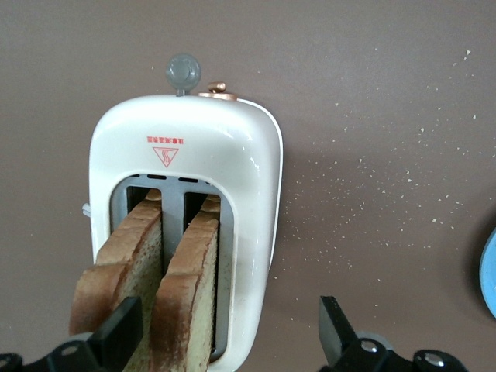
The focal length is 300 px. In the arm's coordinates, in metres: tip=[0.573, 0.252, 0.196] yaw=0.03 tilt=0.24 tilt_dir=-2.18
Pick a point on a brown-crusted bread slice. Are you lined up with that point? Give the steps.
Brown-crusted bread slice: at (181, 329)
Where the gripper would land: (244, 263)
Gap right in the image ≈ -0.018 m
Gap up in the image ≈ 0.004 m
Image right, in the arm's axes = (cos(yaw), sin(yaw)) = (cos(0.03), sin(0.03)) = (1.000, 0.030)
Image up, in the arm's axes = (-sin(yaw), cos(yaw)) = (-0.030, 1.000)
Move = gap right × image right + gap up × image up = -0.018 × (1.000, 0.030) + 0.004 × (-0.030, 1.000) = (-0.018, 0.003) m
Goal = tip + move = (0.573, 0.252) + (-0.018, 0.003) = (0.555, 0.255) m
Length of the move = √((-0.018)² + 0.003²) = 0.018 m
Lined up (within 0.02 m)? 0.018 < 0.02, so yes
